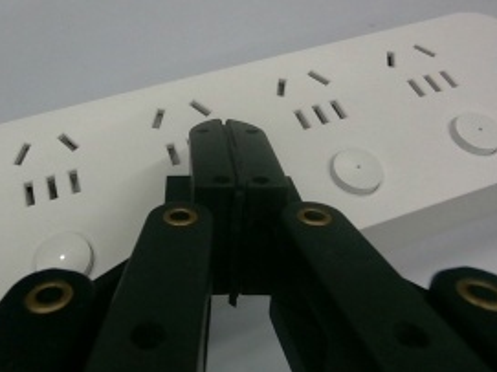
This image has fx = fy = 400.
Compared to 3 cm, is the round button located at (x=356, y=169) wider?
No.
